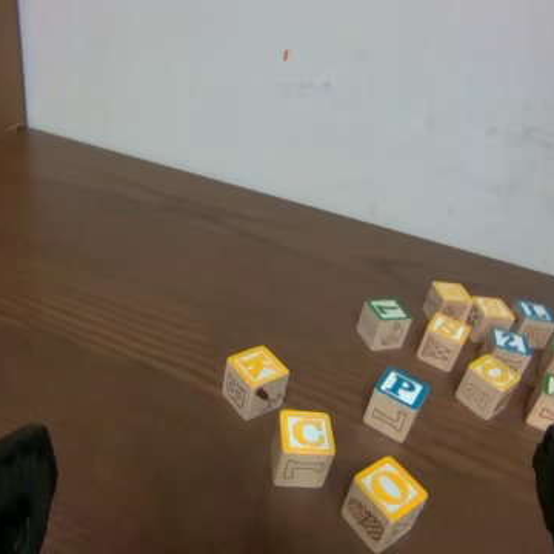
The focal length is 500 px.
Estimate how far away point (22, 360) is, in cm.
32.4
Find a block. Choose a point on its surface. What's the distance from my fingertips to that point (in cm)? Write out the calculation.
Where the fingertips would meet: pixel (286, 454), depth ≈ 9.5 cm
Block: pixel (303, 448), depth ≈ 26.9 cm
Ahead = object depth - fingertip depth = 26.9 - 9.5 = 17.4 cm
Right of the fingertips ≈ 0.8 cm
Down from the fingertips ≈ 5.8 cm
Straight-line distance = sqrt(ahead^2 + right^2 + down^2) = sqrt(17.4^2 + 0.8^2 + 5.8^2) = 18.4 cm
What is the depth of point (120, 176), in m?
0.605
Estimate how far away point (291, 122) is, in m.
0.596
